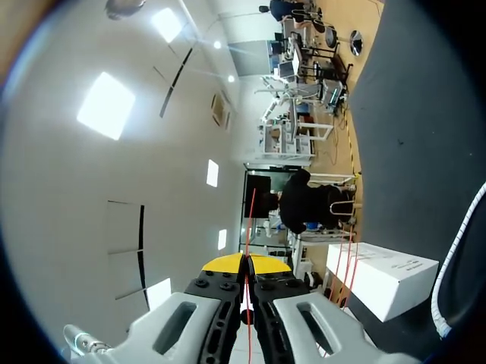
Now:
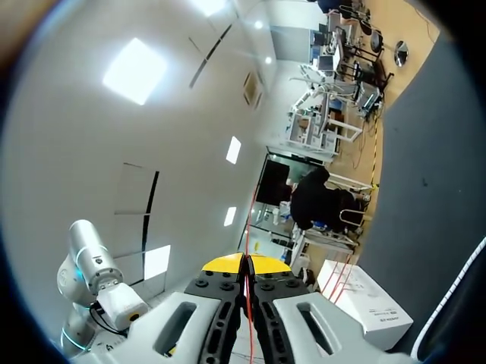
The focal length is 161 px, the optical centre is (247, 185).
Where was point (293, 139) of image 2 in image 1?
[268, 150]
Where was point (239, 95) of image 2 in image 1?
[208, 118]
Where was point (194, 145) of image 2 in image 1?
[173, 174]
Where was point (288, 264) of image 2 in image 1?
[290, 268]
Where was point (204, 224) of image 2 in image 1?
[198, 251]
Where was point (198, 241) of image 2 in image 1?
[196, 269]
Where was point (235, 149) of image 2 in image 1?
[213, 172]
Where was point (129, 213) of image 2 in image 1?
[122, 251]
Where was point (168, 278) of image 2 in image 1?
hidden
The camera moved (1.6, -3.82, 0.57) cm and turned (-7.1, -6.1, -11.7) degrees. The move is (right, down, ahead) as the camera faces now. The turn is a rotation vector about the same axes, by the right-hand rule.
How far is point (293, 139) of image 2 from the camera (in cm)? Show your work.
In image 1: (268, 150)
Lens distortion: small
Corrected for the turn = (268, 150) rotated by (7.1, 6.1, 11.7) degrees = (296, 135)
Parallax in y = 135 − 139 = -4 px, too small to triangulate
Depth ≈ 433.4 cm
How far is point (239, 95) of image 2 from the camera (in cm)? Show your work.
In image 1: (208, 118)
Lens distortion: too large to triangulate
Depth ≈ 321.5 cm
